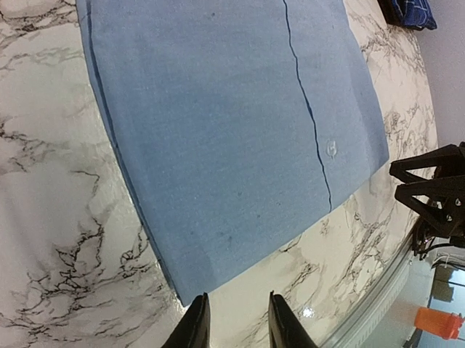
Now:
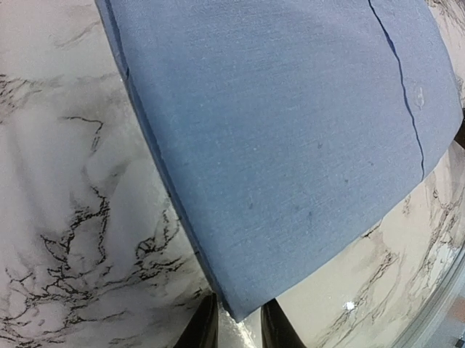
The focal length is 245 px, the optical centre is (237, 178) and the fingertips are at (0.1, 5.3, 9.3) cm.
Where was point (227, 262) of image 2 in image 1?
[177, 266]
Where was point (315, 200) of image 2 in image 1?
[234, 229]
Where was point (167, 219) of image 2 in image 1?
[140, 238]
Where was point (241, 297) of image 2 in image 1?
[186, 288]
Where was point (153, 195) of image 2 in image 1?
[132, 223]
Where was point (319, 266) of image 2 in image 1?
[241, 271]
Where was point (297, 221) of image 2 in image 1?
[221, 242]
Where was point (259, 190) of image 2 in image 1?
[197, 223]
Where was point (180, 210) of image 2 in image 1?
[149, 233]
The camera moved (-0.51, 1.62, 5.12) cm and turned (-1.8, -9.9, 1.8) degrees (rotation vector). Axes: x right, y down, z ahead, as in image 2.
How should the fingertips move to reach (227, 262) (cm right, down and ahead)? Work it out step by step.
Same point in image 1: (177, 266)
Lens distortion: small
Corrected for the turn = (177, 266) rotated by (1.8, 9.9, -1.8) degrees = (223, 256)
Shift in y = 256 - 262 = -6 px, too small to triangulate
Estimated depth ≈ 9.7 cm
Right of the camera = (x - centre x) * depth / focal length = (227 - 237) * 9.7 / 245 = -0.4 cm
Down from the camera = (y - centre y) * depth / focal length = (262 - 178) * 9.7 / 245 = 3.3 cm
Offset = (right, down, depth) - fingertips = (-0.4, 3.3, 9.7) - (0.1, 5.3, 9.3) = (-0.5, -2.0, 0.4) cm
Would closing now pinch that exact spot? maybe
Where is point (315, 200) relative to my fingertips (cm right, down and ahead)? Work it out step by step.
Same point in image 1: (234, 229)
Lens distortion: too large to triangulate
Estimated depth ≈ 11.2 cm
Right of the camera = (x - centre x) * depth / focal length = (315 - 237) * 11.2 / 245 = 3.6 cm
Down from the camera = (y - centre y) * depth / focal length = (200 - 178) * 11.2 / 245 = 1.0 cm
Offset = (right, down, depth) - fingertips = (3.6, 1.0, 11.2) - (0.1, 5.3, 9.3) = (3.5, -4.3, 1.9) cm
Would closing now pinch that exact spot? no
